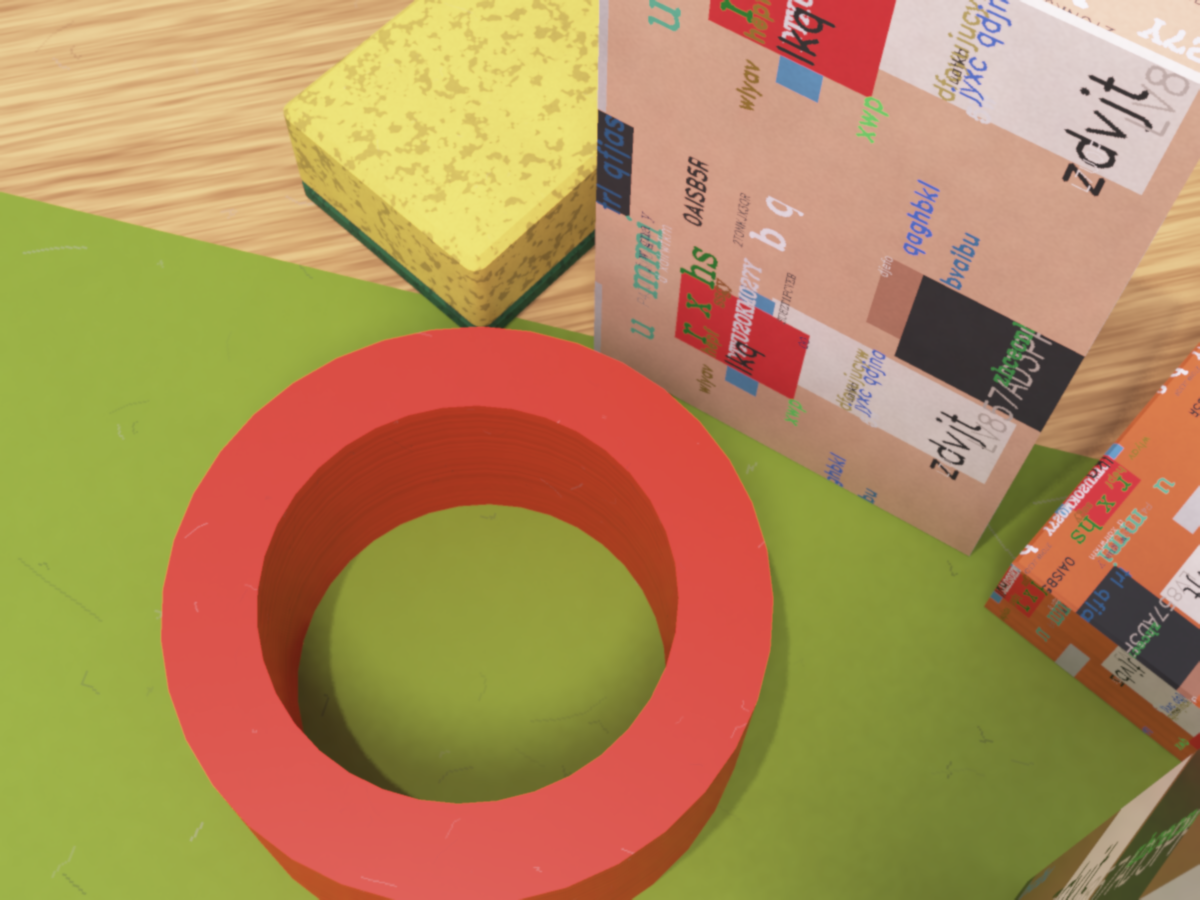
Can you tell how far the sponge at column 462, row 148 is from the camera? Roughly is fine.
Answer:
14 inches
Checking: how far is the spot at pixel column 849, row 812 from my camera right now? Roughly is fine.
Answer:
13 inches
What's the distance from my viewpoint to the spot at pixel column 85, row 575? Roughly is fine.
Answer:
14 inches
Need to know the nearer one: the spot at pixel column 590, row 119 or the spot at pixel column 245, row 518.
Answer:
the spot at pixel column 245, row 518
